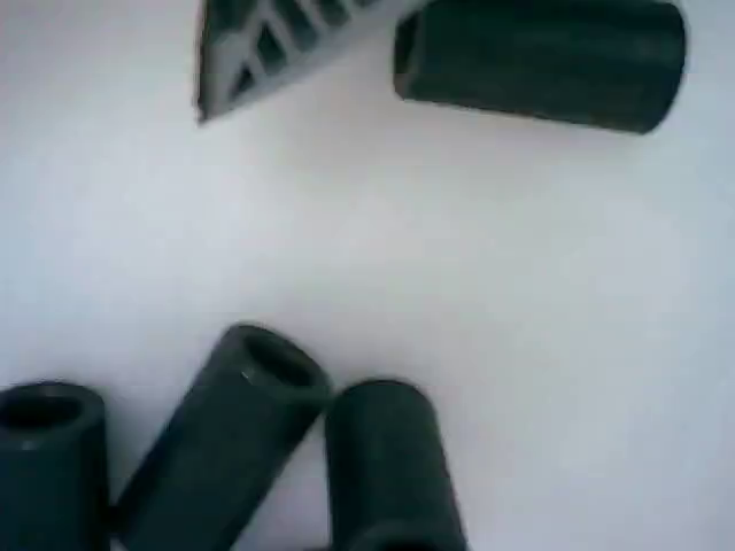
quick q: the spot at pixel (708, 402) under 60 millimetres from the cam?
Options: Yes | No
No
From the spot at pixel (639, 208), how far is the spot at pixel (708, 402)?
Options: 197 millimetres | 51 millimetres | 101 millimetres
51 millimetres
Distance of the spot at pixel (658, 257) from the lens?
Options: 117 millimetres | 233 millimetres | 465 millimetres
117 millimetres
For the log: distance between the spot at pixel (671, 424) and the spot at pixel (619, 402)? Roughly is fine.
15 millimetres
